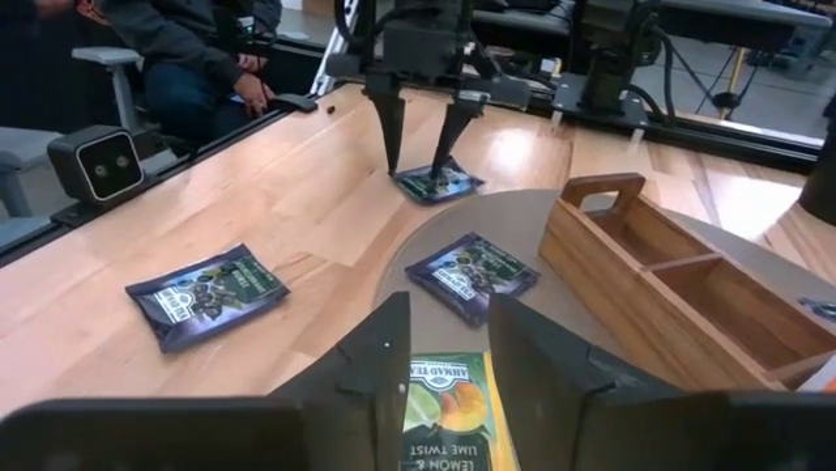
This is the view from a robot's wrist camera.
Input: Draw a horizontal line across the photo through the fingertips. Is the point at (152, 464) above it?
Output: No.
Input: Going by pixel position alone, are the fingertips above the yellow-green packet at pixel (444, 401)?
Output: Yes.
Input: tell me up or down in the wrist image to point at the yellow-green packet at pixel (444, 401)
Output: Down.
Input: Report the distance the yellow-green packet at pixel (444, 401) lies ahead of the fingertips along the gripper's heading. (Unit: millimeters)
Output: 74 millimetres.
